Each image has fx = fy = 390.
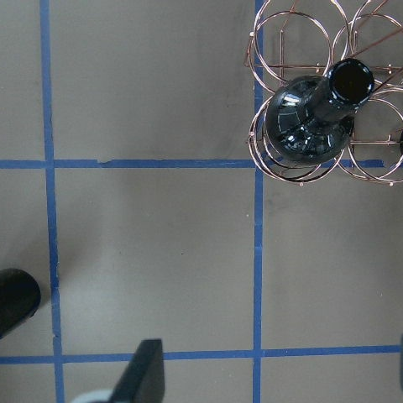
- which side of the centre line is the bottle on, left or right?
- Right
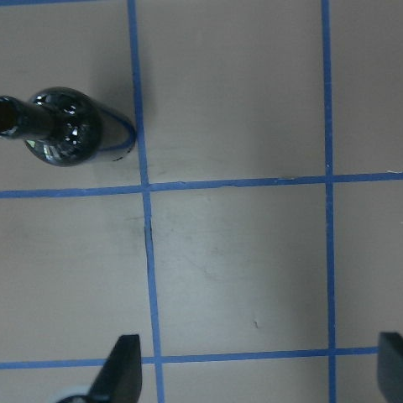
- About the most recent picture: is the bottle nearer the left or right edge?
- Left
